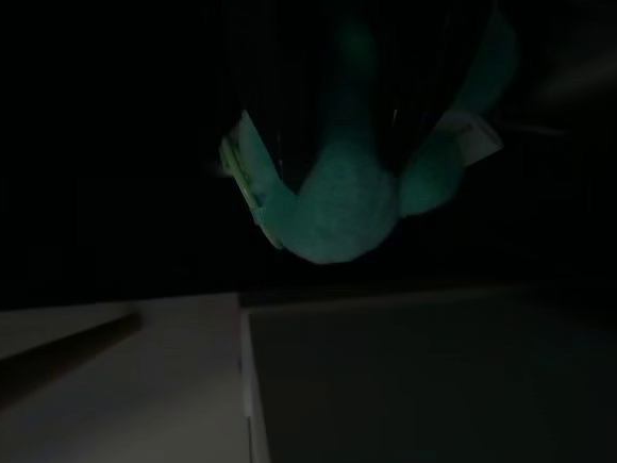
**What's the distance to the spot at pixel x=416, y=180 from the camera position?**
About 10.1 centimetres

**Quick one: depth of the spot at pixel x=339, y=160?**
About 8.0 centimetres

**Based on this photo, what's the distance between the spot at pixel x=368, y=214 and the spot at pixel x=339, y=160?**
About 1.3 centimetres

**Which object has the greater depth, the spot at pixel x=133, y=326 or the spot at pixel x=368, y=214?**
The spot at pixel x=133, y=326

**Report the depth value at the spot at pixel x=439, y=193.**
About 11.3 centimetres

